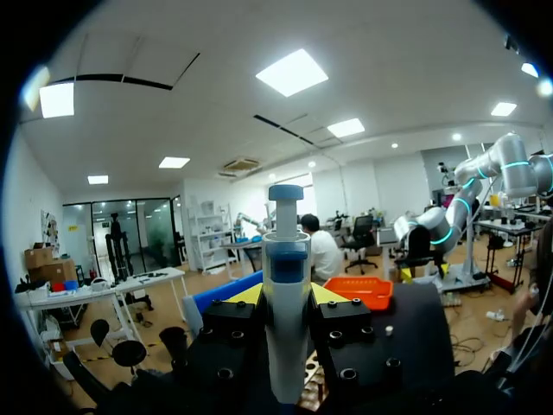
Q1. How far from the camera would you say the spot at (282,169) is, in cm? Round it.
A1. 510 cm

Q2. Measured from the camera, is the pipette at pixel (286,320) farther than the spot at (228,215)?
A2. no

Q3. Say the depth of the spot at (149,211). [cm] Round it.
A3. 466 cm

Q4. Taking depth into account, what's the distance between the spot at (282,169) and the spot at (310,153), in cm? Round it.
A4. 113 cm

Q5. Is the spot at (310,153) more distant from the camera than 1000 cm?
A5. no

